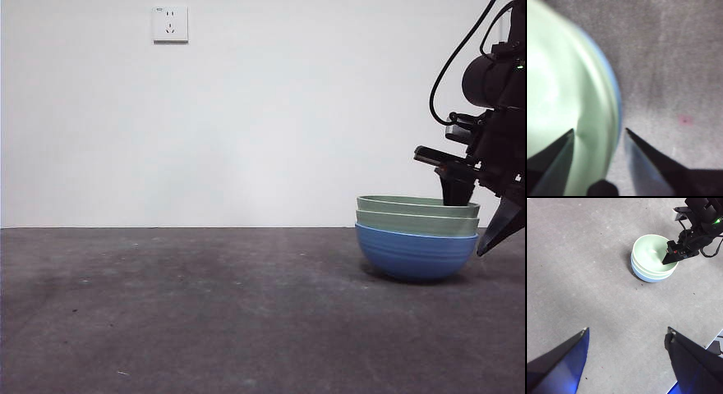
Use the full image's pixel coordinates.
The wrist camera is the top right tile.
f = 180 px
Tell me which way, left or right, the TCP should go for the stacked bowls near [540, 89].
Left, judging by the image.
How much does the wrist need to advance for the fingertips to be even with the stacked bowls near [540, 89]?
47 millimeters from the fingertips.
